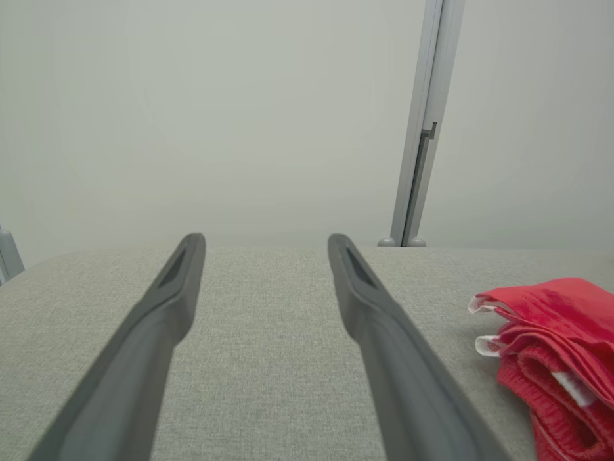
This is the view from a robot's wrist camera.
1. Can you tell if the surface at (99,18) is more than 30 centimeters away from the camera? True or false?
True.
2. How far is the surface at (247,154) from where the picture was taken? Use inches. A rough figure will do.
~28 inches.
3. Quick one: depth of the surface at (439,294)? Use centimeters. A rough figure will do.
~37 centimeters.
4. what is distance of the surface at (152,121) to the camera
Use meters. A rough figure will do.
~0.66 meters.
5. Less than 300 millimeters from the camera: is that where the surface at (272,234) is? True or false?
False.
